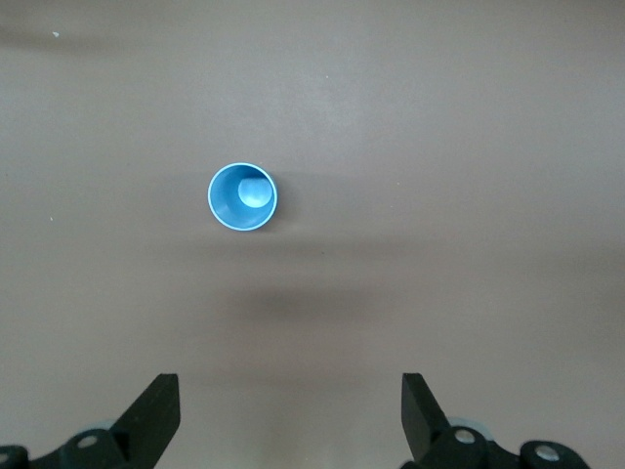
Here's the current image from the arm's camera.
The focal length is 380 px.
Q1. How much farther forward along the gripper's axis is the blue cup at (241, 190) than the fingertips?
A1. About 0.377 m.

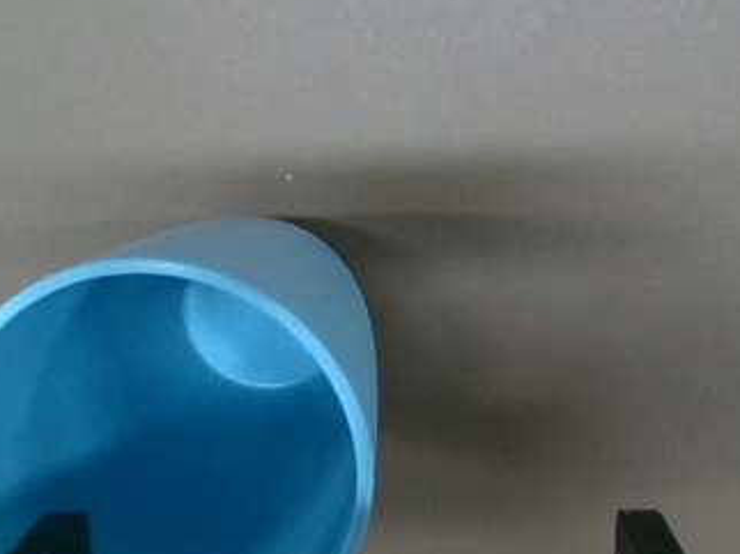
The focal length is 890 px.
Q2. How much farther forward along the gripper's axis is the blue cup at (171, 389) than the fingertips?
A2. About 0.085 m.

